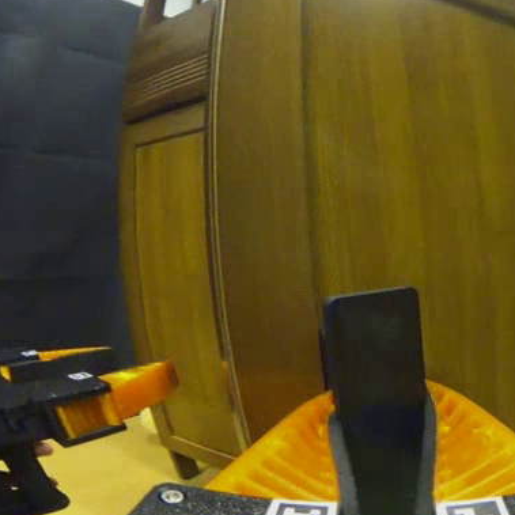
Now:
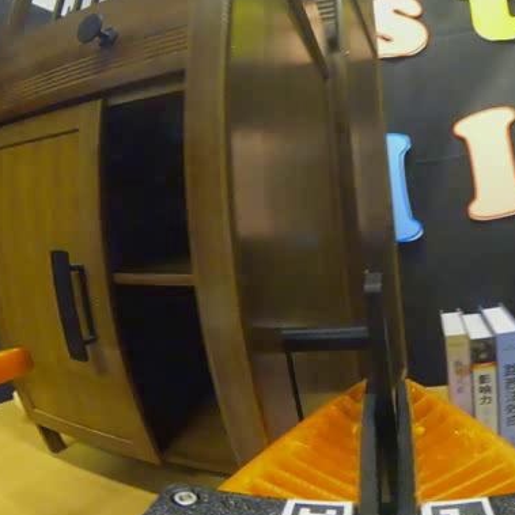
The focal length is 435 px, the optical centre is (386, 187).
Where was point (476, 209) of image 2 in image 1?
out of view
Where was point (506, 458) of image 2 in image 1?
on the gripper
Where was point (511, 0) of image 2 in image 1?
out of view
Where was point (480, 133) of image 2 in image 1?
out of view
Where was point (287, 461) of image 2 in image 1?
on the gripper
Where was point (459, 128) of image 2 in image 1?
out of view
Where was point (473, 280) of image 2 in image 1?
out of view
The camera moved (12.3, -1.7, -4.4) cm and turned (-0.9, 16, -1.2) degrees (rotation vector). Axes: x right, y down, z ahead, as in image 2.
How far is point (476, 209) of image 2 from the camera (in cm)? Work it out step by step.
In image 1: out of view, so can't triangulate
Depth: about 103.5 cm
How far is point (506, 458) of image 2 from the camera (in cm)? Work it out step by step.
In image 1: it moves with the camera, so can't triangulate
Depth: about 8.3 cm
